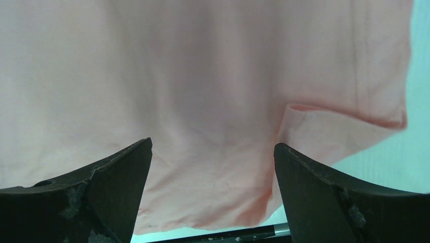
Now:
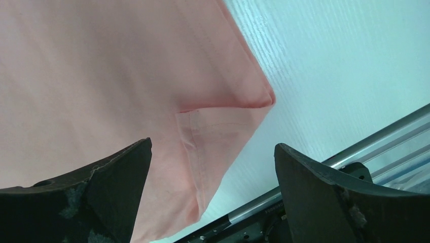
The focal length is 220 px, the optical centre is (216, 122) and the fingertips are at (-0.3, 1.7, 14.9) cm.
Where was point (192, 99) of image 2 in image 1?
[307, 98]
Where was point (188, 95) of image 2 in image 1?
[305, 93]
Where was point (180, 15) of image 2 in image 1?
out of view
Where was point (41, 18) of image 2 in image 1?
out of view
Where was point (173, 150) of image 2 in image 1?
[256, 143]
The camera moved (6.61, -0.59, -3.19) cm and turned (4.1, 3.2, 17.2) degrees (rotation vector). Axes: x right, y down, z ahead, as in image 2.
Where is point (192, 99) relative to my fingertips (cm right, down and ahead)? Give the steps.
Match in image 1: (307, 98)
Lens distortion: small
Corrected for the turn = (307, 98) rotated by (-4.1, -3.2, -17.2) degrees = (284, 91)
Disparity in x = 284 - 192 = 92 px
Pixels from centre = 284 - 216 = 68 px
Depth = (focal length · move right - pixels from centre · move ahead) / disparity = (220 · 6.61 - 68 · (-3.19)) / 92 = (1454.2 - (-216.92)) / 92 = 1671.12 / 92 = 18.2 cm
Right of the camera = (x - centre x) · depth / focal length = (192 - 216) · 18.2 / 220 = -2.0 cm
Down from the camera = (y - centre y) · depth / focal length = (99 - 122) · 18.2 / 220 = -1.9 cm
Offset = (right, down, depth) - fingertips = (-2.0, -1.9, 18.2) - (-0.3, 1.7, 14.9) = (-1.7, -3.6, 3.3) cm
Between the fingers? no
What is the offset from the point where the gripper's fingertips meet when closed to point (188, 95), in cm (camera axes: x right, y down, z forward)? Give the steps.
Match in image 1: (305, 93)
Lens distortion: small
Corrected for the turn = (305, 93) rotated by (-4.1, -3.2, -17.2) degrees = (281, 87)
Disparity in x = 281 - 188 = 93 px
Pixels from centre = 281 - 216 = 65 px
Depth = (focal length · move right - pixels from centre · move ahead) / disparity = (220 · 6.61 - 65 · (-3.19)) / 93 = (1454.2 - (-207.35)) / 93 = 1661.55 / 93 = 17.9 cm
Right of the camera = (x - centre x) · depth / focal length = (188 - 216) · 17.9 / 220 = -2.3 cm
Down from the camera = (y - centre y) · depth / focal length = (95 - 122) · 17.9 / 220 = -2.2 cm
Offset = (right, down, depth) - fingertips = (-2.3, -2.2, 17.9) - (-0.3, 1.7, 14.9) = (-2.0, -3.9, 3.0) cm
Between the fingers? no
